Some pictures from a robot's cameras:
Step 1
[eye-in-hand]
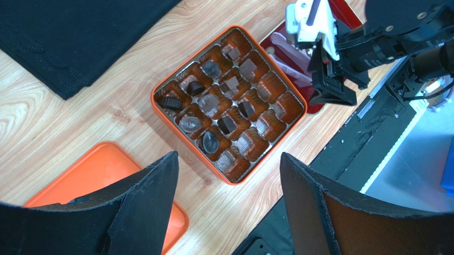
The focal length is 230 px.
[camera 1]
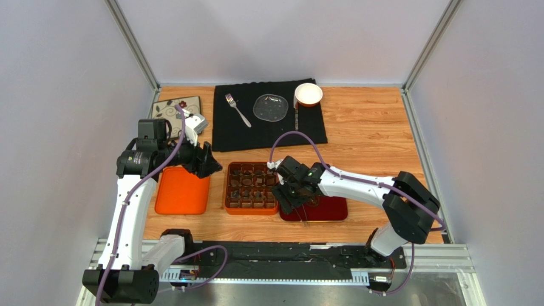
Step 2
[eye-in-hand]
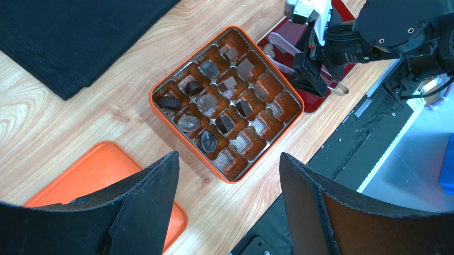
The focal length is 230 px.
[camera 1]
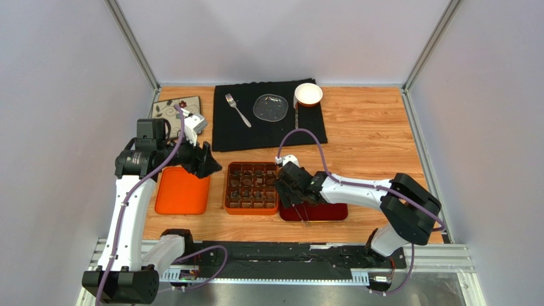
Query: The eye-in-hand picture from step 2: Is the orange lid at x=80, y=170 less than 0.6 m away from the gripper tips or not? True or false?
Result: True
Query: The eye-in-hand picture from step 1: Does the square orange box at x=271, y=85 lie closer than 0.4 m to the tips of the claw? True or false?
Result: True
